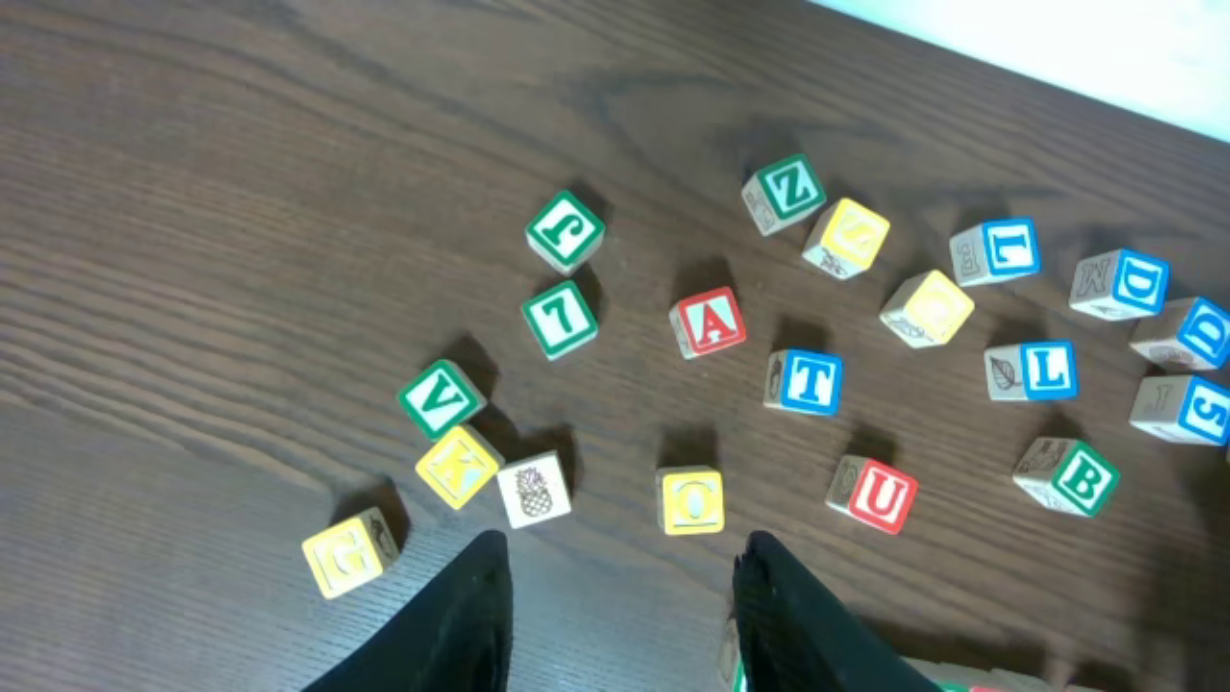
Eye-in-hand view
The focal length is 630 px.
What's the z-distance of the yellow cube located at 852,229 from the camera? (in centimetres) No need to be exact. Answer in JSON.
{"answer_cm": 33}
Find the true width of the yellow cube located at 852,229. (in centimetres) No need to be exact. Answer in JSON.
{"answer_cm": 3}
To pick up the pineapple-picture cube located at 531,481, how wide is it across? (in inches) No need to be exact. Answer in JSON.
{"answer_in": 1}
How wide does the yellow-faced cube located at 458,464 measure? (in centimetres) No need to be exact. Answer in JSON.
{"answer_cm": 3}
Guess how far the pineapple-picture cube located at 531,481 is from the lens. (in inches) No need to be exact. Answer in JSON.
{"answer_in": 12}
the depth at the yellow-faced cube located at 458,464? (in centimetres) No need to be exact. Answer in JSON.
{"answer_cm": 30}
